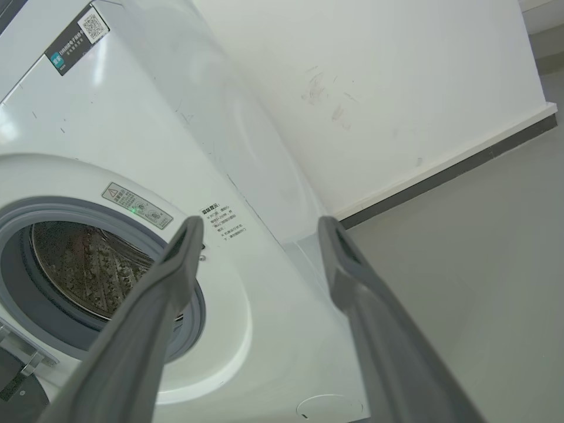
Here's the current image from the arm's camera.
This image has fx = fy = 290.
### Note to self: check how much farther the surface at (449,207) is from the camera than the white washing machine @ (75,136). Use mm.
Roughly 597 mm.

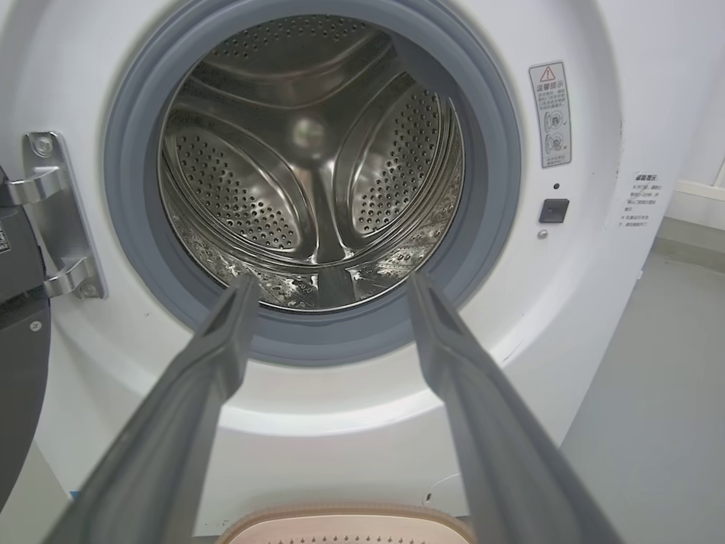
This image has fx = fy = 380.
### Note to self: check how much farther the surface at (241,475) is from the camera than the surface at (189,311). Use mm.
Roughly 97 mm.

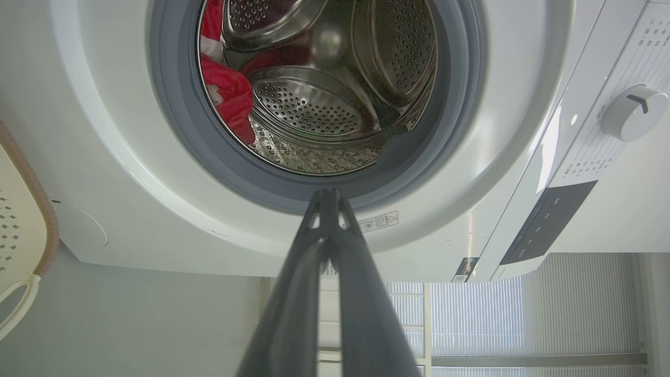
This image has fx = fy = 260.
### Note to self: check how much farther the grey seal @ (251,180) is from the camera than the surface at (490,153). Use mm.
Roughly 59 mm.

